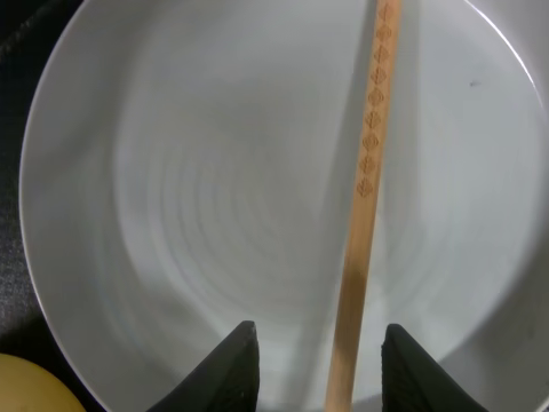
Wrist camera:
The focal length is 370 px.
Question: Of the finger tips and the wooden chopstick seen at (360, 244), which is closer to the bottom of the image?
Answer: The finger tips are closer to the bottom edge than the wooden chopstick seen at (360, 244).

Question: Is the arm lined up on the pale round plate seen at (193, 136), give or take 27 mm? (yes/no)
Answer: No.

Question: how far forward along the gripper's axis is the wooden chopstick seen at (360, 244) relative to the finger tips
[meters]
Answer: 0.036 m or so.

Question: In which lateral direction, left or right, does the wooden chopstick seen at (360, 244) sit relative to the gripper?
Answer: right

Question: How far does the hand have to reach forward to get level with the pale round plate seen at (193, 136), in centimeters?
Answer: Something like 6.6 cm.

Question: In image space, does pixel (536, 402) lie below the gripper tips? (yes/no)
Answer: Yes.

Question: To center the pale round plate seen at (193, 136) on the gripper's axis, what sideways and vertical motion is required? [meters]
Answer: Move 0.046 m to the left and 0.036 m up.

